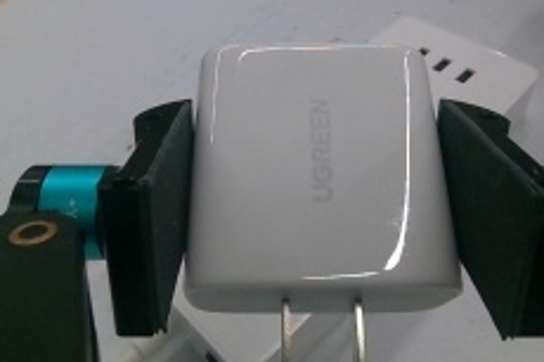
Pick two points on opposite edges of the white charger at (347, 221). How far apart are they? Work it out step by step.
Physical size: about 3.9 cm
Edges: (192, 221), (448, 221)
Size in pixels = 448 - 192 = 256 px
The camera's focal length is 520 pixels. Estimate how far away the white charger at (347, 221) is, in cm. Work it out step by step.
Distance from the camera = focal length * physical size / size in pixels = 520 * 3.9 / 256 = 7.9 cm
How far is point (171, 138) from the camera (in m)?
0.078
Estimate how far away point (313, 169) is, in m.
0.081
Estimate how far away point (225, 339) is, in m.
0.180
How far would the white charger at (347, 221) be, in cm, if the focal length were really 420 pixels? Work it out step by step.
Distance from the camera = focal length * physical size / size in pixels = 420 * 3.9 / 256 = 6.4 cm
